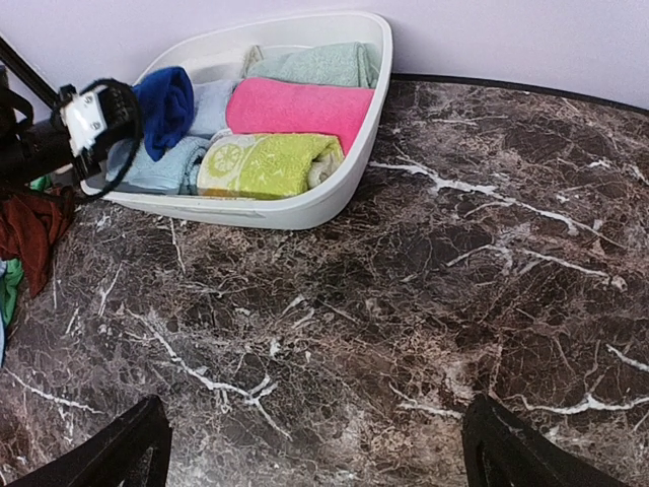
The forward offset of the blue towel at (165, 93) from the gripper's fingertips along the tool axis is 28.4 centimetres.
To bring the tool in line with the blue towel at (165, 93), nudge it left.
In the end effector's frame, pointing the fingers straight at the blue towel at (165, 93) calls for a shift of 15.4 centimetres to the left and 9.2 centimetres up.
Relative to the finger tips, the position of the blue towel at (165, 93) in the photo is higher.
